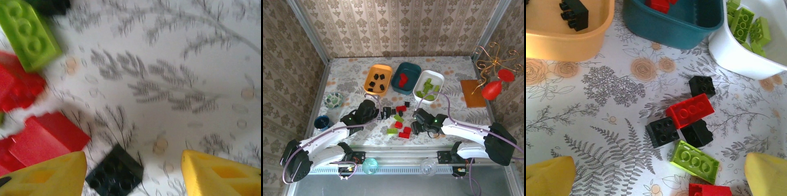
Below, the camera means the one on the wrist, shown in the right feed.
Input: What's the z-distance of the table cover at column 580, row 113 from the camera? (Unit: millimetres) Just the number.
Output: 206
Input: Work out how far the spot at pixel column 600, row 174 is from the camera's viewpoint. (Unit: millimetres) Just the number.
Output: 189
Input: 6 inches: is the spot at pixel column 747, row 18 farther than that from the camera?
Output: Yep
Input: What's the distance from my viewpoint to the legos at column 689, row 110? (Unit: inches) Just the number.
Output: 9.3
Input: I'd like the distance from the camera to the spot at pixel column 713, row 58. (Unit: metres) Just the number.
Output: 0.323
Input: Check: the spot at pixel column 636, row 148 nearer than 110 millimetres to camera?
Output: Nope
